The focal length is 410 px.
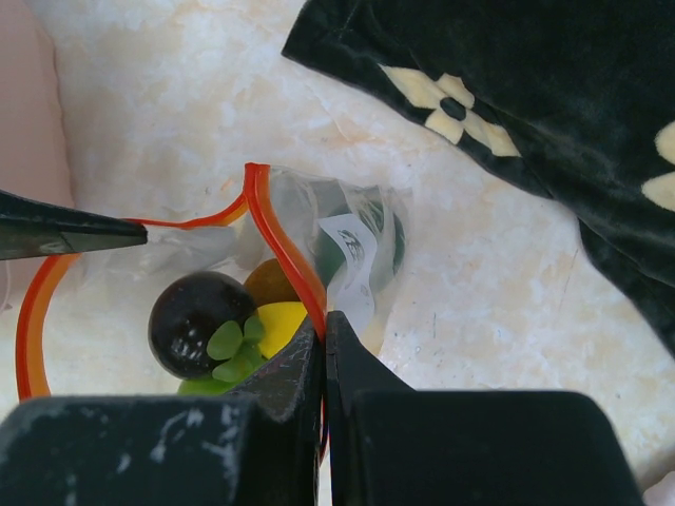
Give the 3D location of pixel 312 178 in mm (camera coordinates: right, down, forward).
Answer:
(-23, -74, 394)

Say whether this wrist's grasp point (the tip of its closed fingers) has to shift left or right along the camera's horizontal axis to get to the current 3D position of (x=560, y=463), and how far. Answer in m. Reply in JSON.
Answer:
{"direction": "right", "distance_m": 0.020}

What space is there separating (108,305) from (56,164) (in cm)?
13.0

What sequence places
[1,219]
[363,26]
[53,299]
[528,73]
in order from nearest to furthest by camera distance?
[1,219], [528,73], [53,299], [363,26]

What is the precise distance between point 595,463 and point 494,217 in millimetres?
409

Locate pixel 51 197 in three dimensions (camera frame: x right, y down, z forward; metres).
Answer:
(-0.226, -0.047, 0.323)

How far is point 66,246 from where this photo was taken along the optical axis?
0.433ft

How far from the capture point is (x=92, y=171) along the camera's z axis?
15.15 inches

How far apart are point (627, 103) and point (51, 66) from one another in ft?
1.53

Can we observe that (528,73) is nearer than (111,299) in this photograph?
Yes

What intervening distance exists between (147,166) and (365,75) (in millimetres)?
225

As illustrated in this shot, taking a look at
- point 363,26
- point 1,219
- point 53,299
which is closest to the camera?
point 1,219

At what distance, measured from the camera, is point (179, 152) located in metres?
0.39

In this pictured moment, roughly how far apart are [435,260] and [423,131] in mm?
129

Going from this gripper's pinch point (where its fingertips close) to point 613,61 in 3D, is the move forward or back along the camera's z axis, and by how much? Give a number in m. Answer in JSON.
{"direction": "forward", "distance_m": 0.112}

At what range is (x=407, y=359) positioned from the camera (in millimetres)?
399

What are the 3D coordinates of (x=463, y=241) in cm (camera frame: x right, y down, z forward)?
(12.5, -1.4, 40.9)

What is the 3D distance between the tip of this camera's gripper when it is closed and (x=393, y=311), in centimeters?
26.0

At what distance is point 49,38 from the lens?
374mm

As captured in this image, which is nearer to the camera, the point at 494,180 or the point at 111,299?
the point at 111,299

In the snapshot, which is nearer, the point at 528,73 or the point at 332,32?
the point at 528,73

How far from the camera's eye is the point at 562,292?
0.41m

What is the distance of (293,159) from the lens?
40.0 cm

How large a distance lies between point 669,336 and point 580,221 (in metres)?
0.14

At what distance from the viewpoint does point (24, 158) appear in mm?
286

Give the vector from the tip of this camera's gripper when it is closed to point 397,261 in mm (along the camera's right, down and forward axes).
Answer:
(61, -15, 249)

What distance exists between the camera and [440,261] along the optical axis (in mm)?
406
